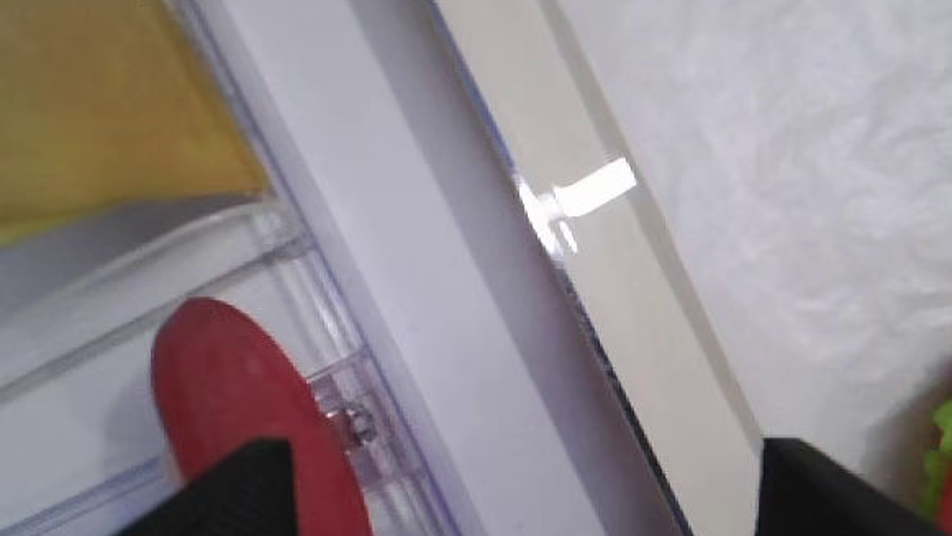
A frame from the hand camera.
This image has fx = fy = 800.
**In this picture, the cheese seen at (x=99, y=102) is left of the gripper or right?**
left

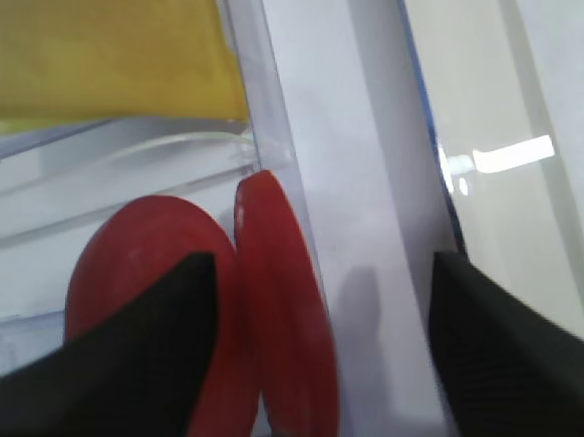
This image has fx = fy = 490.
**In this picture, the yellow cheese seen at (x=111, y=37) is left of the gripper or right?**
left

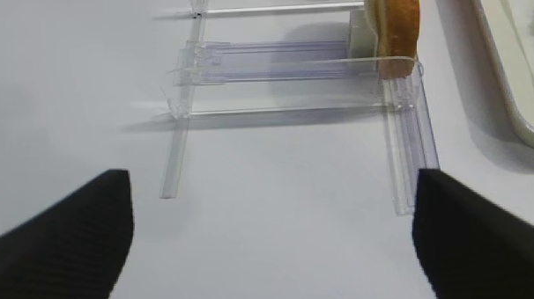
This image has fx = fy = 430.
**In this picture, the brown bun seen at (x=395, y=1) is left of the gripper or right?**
right

